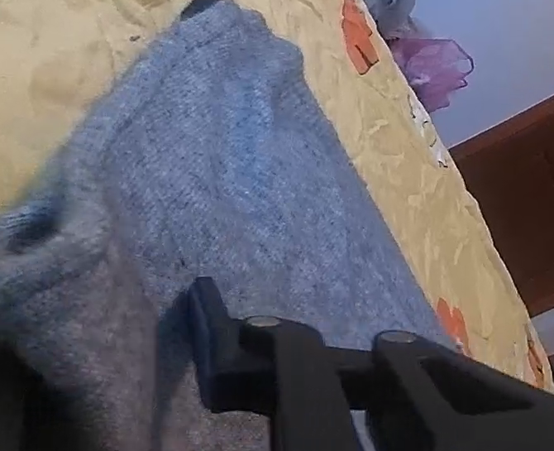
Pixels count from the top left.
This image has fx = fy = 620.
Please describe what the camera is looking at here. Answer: A blue-grey knitted garment lies on yellow fabric patterned with orange shapes, and a dark gripper reaches in from the bottom edge. At the upper right there is something pink and sheer, with a pale wall and a brown wooden surface beyond the fabric.
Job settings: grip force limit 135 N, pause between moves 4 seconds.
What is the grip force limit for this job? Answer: The grip force limit is 135 N.
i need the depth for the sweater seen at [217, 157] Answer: roughly 20.0 centimeters
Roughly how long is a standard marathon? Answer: A standard marathon is about 42.2 kilometres long.
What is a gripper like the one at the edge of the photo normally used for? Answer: It is used to grasp, hold and move objects.
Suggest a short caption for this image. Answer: Gripper over a knitted garment on yellow fabric
